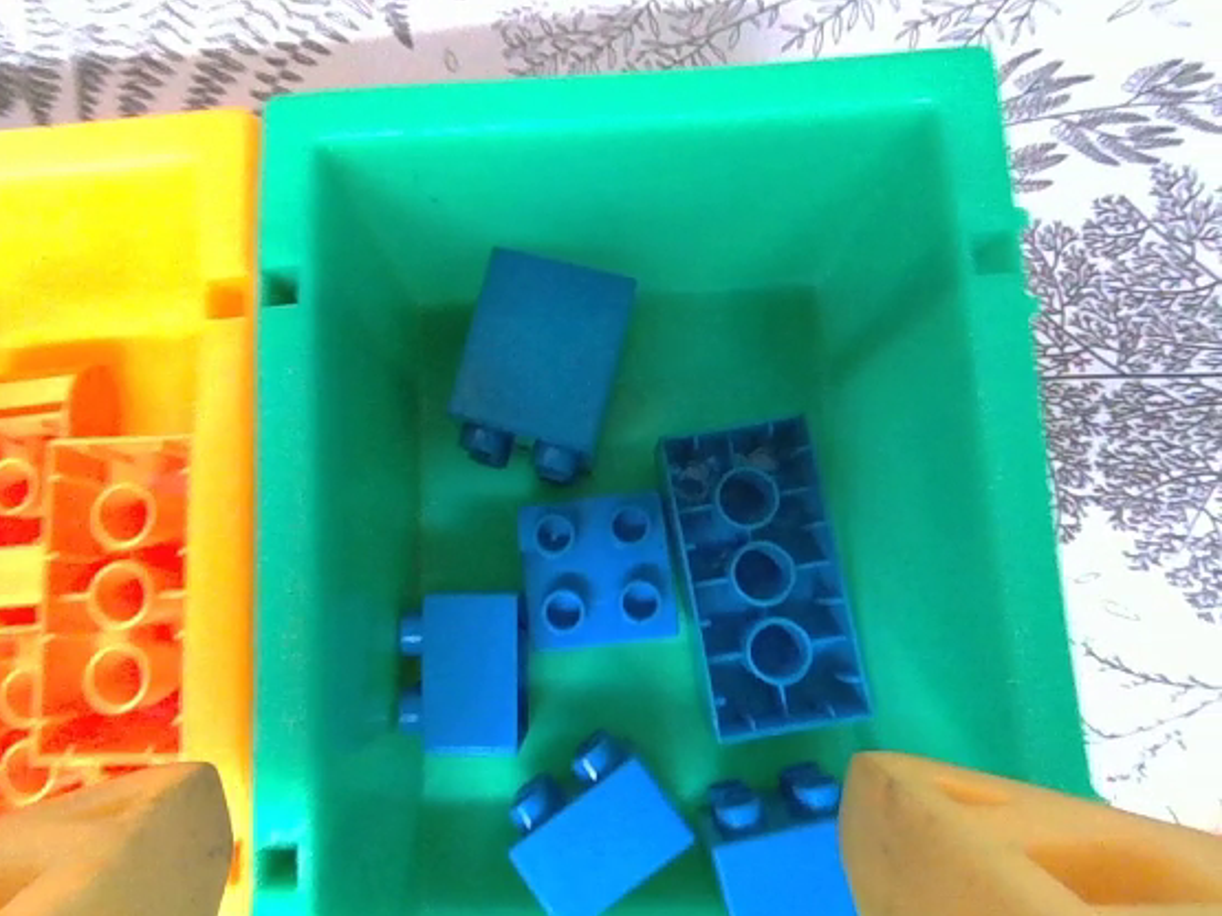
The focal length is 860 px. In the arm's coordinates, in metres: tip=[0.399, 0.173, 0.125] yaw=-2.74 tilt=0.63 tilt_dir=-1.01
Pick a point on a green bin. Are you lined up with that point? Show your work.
Green bin: pixel (364, 230)
Going straight down, the gripper lands at: (581, 709)
Error right in the image ≈ -0.037 m
Error up in the image ≈ 0.094 m
Image right, in the arm's axes = (cos(yaw), sin(yaw)) = (cos(-2.74), sin(-2.74)) = (-0.920, -0.391)
Image up, in the arm's axes = (-sin(yaw), cos(yaw)) = (0.391, -0.920)
Move = error right × image right + error up × image up = -0.037 × (-0.920, -0.391) + 0.094 × (0.391, -0.920) = (0.071, -0.072) m
New position = tip + move = (0.399, 0.173) + (0.071, -0.072) = (0.470, 0.101) m
Distance to move = √(0.071² + (-0.072)²) = 0.101 m
Lined up (within 0.02 m)? 0.101 ≥ 0.02, so no
